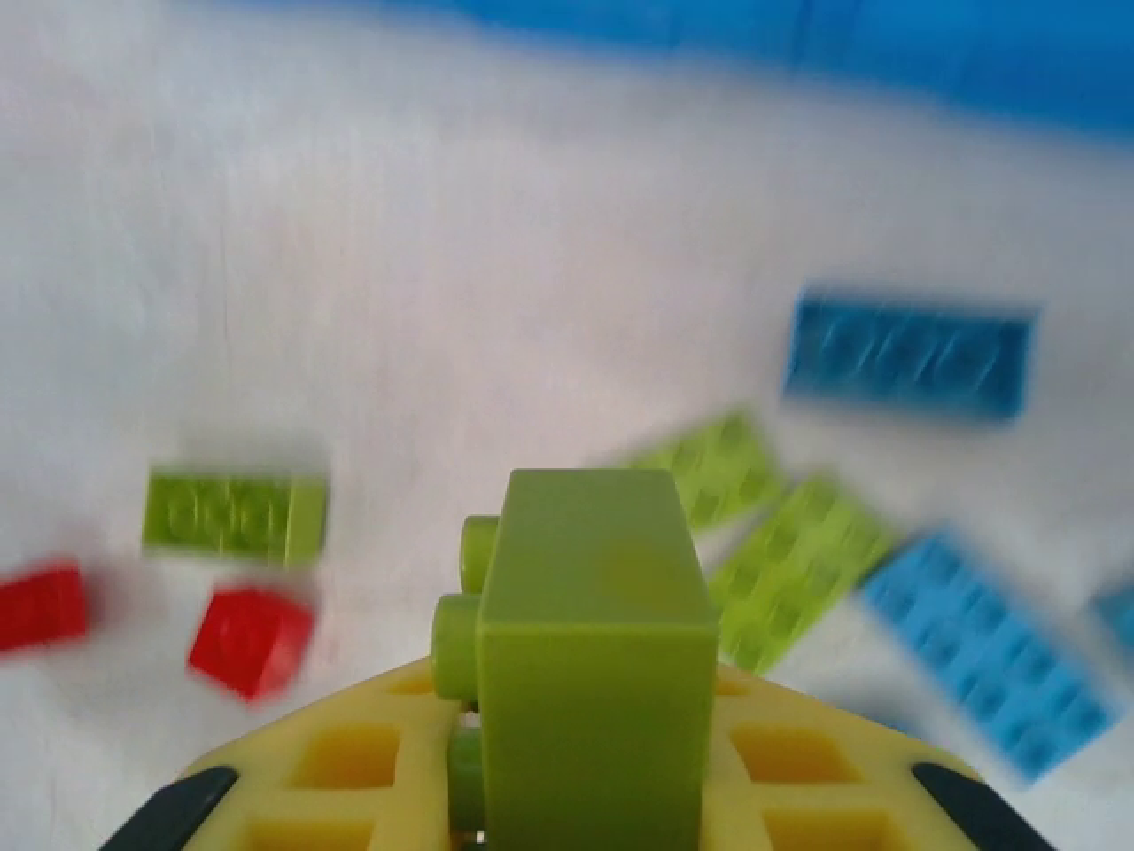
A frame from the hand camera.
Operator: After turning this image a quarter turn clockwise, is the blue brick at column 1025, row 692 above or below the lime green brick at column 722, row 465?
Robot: below
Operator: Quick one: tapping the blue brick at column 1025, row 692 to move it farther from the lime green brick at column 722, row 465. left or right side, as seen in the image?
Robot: left
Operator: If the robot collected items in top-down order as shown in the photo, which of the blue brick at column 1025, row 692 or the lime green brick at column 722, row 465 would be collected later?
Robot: the blue brick
